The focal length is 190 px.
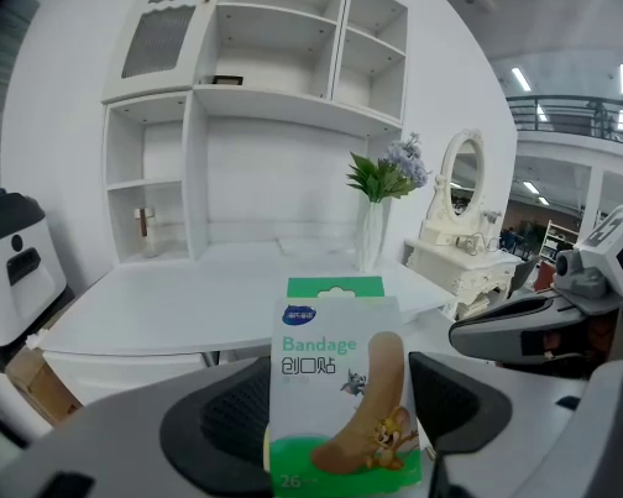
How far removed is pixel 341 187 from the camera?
34.03 inches

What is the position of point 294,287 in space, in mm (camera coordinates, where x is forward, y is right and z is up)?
(112, -10, -23)

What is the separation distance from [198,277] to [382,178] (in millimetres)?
541

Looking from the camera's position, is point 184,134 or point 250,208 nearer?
point 184,134

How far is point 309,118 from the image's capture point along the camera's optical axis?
2.127 ft

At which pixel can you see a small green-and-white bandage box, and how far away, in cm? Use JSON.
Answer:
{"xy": [336, 392], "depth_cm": 6.8}

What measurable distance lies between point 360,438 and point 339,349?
0.139 ft

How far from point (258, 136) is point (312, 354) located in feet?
2.692

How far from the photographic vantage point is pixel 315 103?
1.694 feet

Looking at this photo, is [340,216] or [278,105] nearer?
[278,105]

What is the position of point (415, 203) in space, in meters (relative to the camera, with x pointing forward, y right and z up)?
(1.039, 0.636, 0.297)

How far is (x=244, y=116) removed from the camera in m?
0.648

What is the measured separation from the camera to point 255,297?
1.282 ft

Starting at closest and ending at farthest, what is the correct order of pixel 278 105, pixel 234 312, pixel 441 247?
pixel 234 312
pixel 278 105
pixel 441 247

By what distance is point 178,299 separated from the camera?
355 millimetres

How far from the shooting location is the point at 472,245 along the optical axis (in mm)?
890

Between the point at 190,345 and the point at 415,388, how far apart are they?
309 mm

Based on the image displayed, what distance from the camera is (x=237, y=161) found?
2.308 feet
